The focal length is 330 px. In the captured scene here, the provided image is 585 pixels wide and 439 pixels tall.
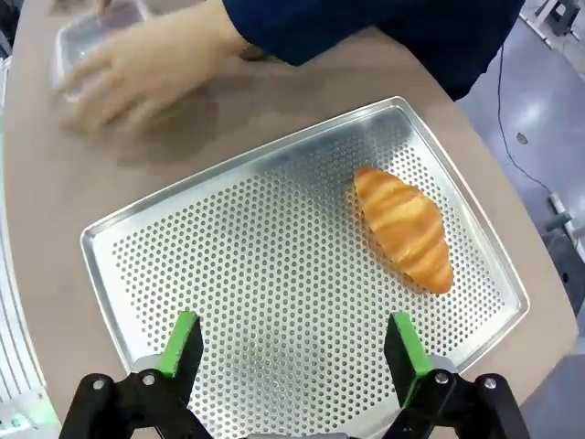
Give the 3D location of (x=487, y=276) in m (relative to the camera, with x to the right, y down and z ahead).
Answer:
(0.212, 0.055, 0.316)

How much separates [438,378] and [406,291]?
9.14 inches

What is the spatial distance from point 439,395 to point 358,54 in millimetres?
376

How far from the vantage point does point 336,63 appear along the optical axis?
1.149ft

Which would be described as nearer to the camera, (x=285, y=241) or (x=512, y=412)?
(x=512, y=412)

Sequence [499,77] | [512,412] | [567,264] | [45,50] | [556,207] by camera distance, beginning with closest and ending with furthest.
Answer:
[512,412]
[45,50]
[567,264]
[556,207]
[499,77]

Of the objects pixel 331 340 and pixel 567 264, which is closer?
pixel 331 340

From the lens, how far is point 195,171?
1.037ft

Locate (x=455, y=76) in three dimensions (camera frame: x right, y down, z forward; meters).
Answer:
(0.232, -0.214, 0.400)

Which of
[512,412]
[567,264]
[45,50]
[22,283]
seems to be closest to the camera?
[512,412]

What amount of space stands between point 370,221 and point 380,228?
11mm

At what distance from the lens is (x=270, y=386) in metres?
0.282

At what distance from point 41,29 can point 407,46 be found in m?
0.548

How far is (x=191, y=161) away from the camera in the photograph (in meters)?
0.318

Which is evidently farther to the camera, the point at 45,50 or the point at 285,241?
the point at 45,50

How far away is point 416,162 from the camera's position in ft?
1.096

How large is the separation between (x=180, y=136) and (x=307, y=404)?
0.966 feet

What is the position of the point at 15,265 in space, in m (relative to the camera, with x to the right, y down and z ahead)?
(-0.319, 0.046, 0.280)

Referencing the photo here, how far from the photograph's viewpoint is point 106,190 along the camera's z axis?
1.002 feet

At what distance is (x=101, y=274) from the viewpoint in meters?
0.289

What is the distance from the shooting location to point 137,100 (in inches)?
10.27

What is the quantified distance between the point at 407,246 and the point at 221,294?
0.170 metres

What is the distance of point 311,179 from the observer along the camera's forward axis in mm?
321
